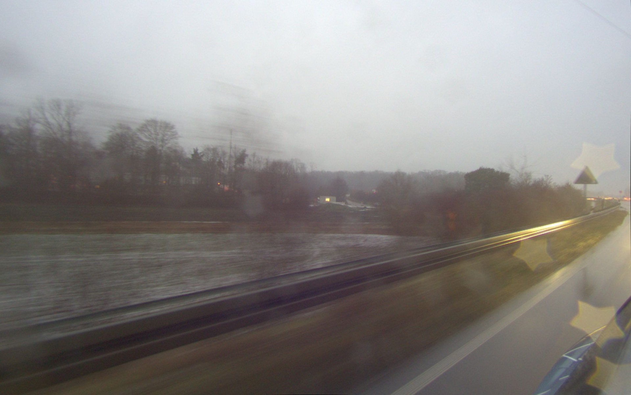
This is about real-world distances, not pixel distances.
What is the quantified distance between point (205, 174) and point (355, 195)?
139 inches

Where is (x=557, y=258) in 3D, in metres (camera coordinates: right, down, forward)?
(5.69, 1.45, 7.55)

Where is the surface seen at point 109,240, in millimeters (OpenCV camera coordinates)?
(-3034, 678, 4905)

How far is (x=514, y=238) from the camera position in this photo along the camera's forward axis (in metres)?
7.48

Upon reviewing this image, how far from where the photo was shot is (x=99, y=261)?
81.8ft

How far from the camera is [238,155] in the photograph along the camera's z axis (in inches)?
250

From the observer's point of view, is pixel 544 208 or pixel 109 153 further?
pixel 544 208

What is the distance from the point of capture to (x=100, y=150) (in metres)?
4.88

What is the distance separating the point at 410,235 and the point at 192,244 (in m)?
6.86

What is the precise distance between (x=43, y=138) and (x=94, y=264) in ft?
79.2

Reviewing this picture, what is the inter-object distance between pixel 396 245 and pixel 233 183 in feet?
17.3

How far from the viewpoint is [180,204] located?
17.6 ft

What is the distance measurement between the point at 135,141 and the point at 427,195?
9.37 m

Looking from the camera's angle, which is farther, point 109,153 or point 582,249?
point 582,249

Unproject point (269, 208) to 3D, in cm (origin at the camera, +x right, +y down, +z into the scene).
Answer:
(-80, 28, 632)

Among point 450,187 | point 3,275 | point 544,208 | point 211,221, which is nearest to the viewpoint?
point 211,221

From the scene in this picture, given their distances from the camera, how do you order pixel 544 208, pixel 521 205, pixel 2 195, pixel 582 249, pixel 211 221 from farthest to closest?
pixel 544 208
pixel 521 205
pixel 582 249
pixel 211 221
pixel 2 195

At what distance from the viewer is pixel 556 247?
8.96 meters

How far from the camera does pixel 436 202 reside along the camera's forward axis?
12439 mm

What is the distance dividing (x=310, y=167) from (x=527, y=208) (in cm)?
1672

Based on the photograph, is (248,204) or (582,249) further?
(582,249)

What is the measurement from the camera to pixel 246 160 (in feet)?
21.6

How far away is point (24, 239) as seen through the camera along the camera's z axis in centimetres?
399
